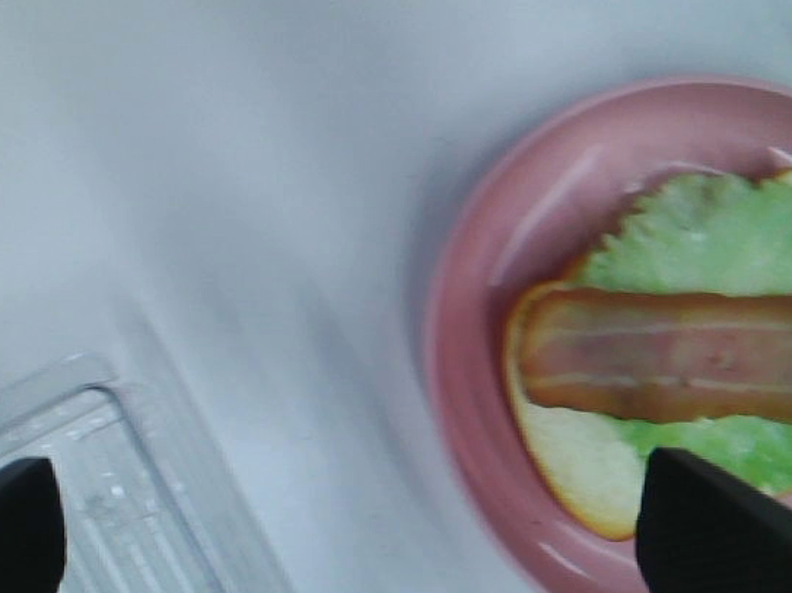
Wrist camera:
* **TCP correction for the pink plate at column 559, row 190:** right 8.4 cm, up 1.8 cm
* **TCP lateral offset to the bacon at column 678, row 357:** right 11.7 cm
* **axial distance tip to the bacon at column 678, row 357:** 12.9 cm
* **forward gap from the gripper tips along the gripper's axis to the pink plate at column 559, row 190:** 17.6 cm
